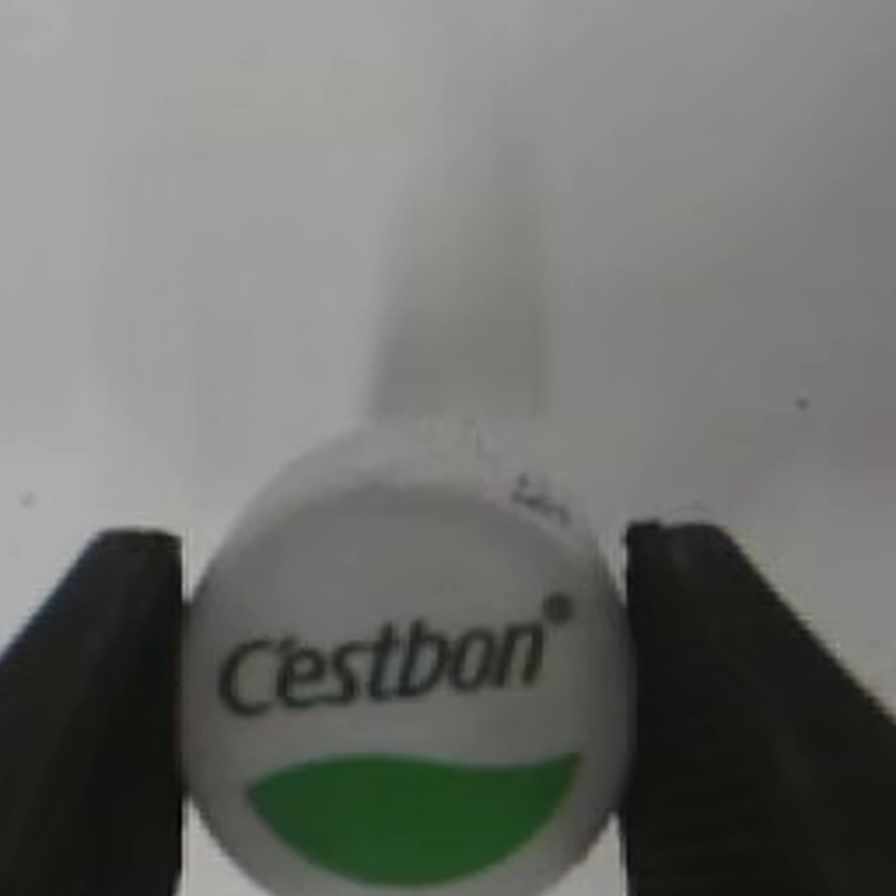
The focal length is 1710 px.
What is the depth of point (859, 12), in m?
0.130
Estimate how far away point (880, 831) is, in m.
0.080
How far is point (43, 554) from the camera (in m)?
0.140
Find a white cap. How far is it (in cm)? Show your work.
Position in the image: (411, 722)
Edges: (183, 684), (628, 684)
Span in pixels = 628 − 183 = 445 px
Real span ≈ 2.8 cm
Distance from the camera = focal length × real span ÷ span in pixels = 1710 × 2.8 ÷ 445 = 10.8 cm
